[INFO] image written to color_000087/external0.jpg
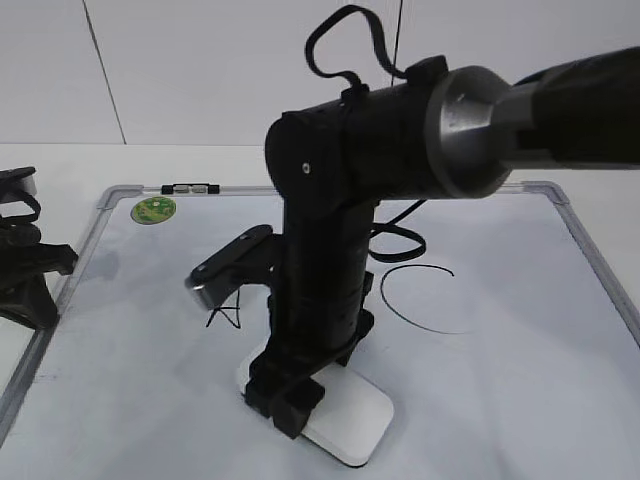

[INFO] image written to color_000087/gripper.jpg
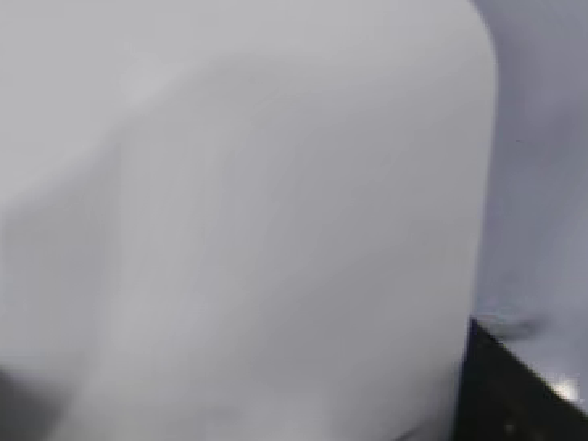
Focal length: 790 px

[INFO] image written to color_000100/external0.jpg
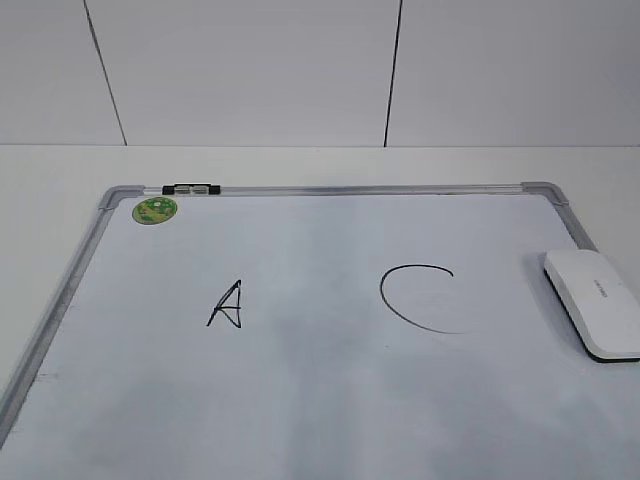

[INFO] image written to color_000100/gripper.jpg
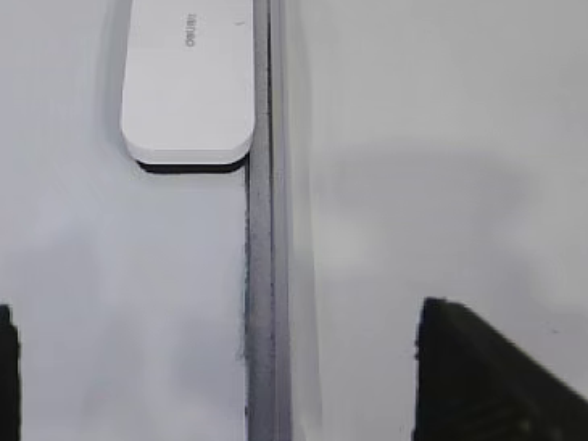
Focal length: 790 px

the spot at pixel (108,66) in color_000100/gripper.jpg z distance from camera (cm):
40.6
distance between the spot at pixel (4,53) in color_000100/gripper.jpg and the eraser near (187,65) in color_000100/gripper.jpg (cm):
11.1
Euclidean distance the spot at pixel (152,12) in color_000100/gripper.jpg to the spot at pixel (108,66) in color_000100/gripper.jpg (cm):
3.9
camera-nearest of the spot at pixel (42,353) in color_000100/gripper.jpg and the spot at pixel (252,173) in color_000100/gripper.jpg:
spot at pixel (42,353) in color_000100/gripper.jpg
